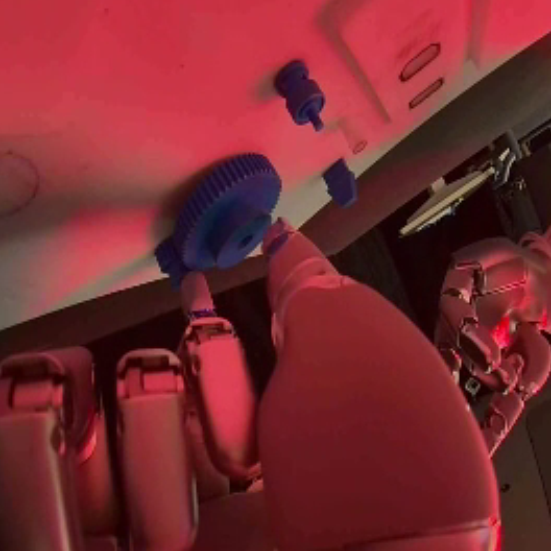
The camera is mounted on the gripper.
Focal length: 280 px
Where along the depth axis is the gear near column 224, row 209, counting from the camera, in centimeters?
12.9 cm
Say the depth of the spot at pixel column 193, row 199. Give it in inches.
4.9 in
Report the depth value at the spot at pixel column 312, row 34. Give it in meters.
0.087 m
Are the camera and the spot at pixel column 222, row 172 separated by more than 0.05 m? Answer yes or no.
yes
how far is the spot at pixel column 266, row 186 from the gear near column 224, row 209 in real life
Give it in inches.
0.9 in
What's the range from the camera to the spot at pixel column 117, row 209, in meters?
0.106 m
